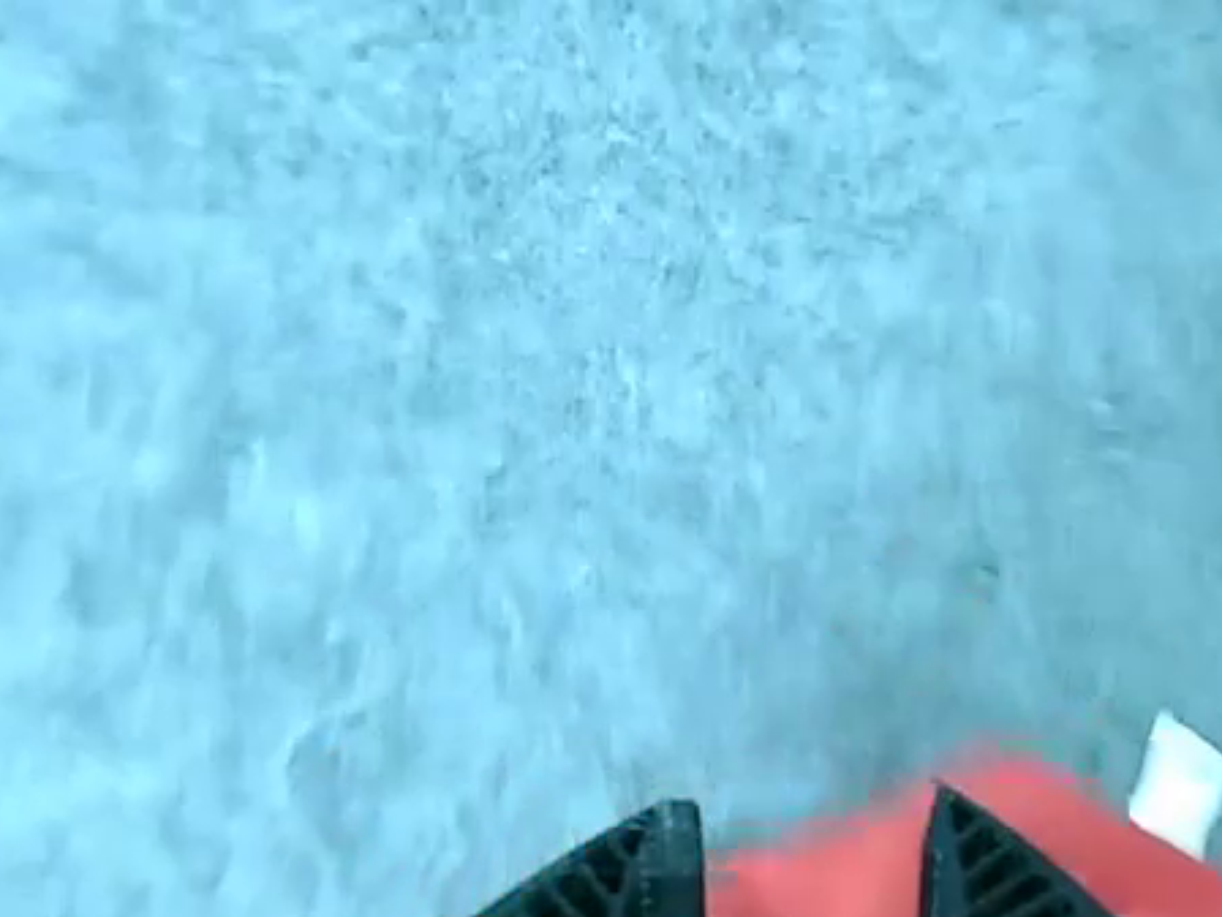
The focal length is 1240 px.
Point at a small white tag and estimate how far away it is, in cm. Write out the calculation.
Position in the image: (1179, 779)
Endpoints: (1157, 837), (1202, 735)
Size in pixels = √((1202 − 1157)² + (837 − 735)²) = 111 px
True size ≈ 1.5 cm
Depth = focal length × true size / size in pixels = 1240 × 1.5 / 111 = 16.8 cm
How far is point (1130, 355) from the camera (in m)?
0.167
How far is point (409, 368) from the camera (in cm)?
15.6
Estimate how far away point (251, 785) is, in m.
0.155
